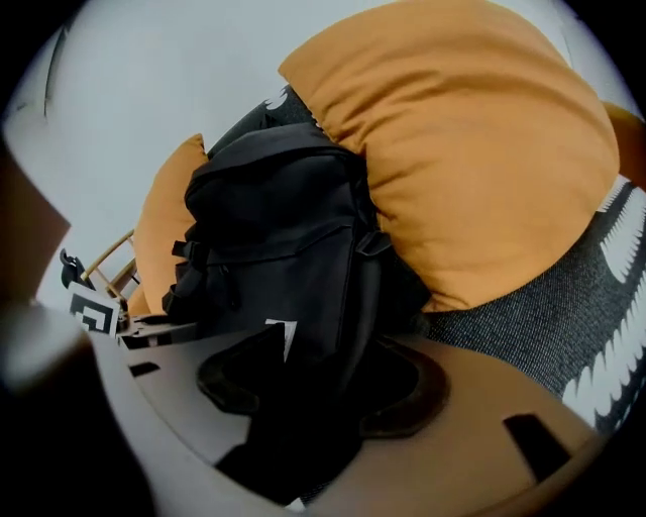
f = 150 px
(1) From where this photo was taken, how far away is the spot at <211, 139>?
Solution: Roughly 28.1 centimeters.
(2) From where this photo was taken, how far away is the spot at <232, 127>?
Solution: Roughly 26.0 centimeters.
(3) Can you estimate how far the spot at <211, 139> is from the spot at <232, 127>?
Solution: Roughly 7.8 centimeters.
